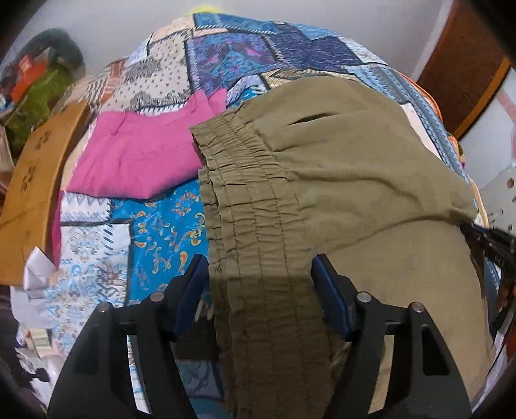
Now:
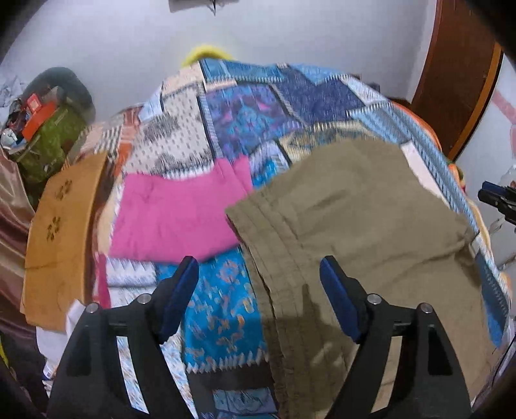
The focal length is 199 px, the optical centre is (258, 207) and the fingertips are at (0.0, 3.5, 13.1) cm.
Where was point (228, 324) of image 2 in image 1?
[170, 263]
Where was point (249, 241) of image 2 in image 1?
[210, 156]
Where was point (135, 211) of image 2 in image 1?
[100, 146]
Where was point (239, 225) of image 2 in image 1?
[202, 140]
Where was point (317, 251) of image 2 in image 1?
[295, 165]
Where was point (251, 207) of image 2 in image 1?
[218, 124]
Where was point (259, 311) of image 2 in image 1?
[207, 244]
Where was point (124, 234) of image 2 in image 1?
[85, 169]
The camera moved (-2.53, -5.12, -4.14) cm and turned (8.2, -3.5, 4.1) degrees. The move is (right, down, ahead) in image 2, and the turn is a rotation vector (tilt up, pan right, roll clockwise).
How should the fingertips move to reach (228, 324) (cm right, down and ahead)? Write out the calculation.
Same point in image 1: (170, 263)
Lens distortion: large, but it mostly cancels out here
Without the rotation = (170, 263) rotated by (-8.2, 3.5, -4.1) degrees = (185, 299)
Disparity in x = 185 − 228 = -43 px
Pixels from centre = 185 − 258 = -73 px
Depth = (focal length × move right − pixels from centre × move ahead) ÷ disparity = (199 × (-2.53) − (-73) × (-4.14)) ÷ (-43) = (-503.47 − 302.22) ÷ (-43) = -805.69 ÷ (-43) = 18.7 cm
Right of the camera ≈ -3.3 cm
Down from the camera ≈ 12.7 cm
Offset = (right, down, depth) − fingertips = (-3.3, 12.7, 18.7) − (0.0, 3.5, 13.1) = (-3.3, 9.2, 5.6) cm
Between the fingers? no
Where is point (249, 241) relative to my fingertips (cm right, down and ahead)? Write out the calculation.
Same point in image 1: (210, 156)
Lens distortion: small
Without the rotation = (210, 156) rotated by (-8.2, 3.5, -4.1) degrees = (221, 189)
Disparity in y = 189 − 241 = -52 px
Pixels from centre = 189 − 207 = -18 px
Depth = (focal length × move down − pixels from centre × move ahead) ÷ disparity = (199 × (-5.12) − (-18) × (-4.14)) ÷ (-52) = (-1018.88 − 74.52) ÷ (-52) = -1093.4 ÷ (-52) = 21.0 cm
Right of the camera = (x − centre x) × depth ÷ focal length = (249 − 258) × 21.0 ÷ 199 = -0.9 cm
Down from the camera = (y − centre y) × depth ÷ focal length = (241 − 207) × 21.0 ÷ 199 = 3.6 cm
Offset = (right, down, depth) − fingertips = (-0.9, 3.6, 21.0) − (0.0, 3.5, 13.1) = (-0.9, 0.1, 7.9) cm
Between the fingers? no
